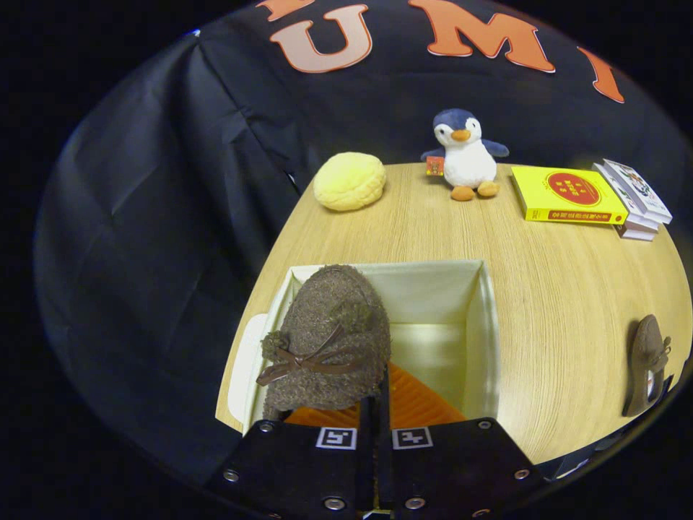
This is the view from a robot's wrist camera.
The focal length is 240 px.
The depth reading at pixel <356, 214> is 21.1 inches.
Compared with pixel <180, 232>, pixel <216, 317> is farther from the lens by 5.0 inches.
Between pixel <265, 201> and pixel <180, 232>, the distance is 14.7 inches.
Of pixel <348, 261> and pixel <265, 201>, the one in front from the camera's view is pixel <348, 261>.
